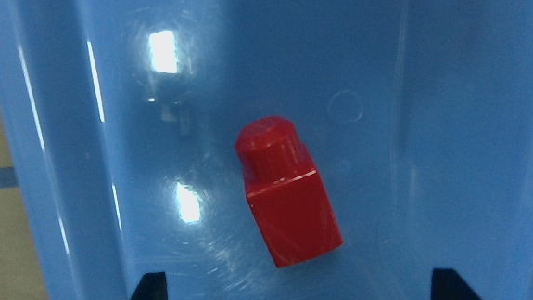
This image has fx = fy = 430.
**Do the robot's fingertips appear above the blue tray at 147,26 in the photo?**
no

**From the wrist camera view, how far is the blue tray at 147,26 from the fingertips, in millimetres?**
114 mm

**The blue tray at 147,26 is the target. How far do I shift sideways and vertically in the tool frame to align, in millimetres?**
left by 59 mm, then up by 95 mm

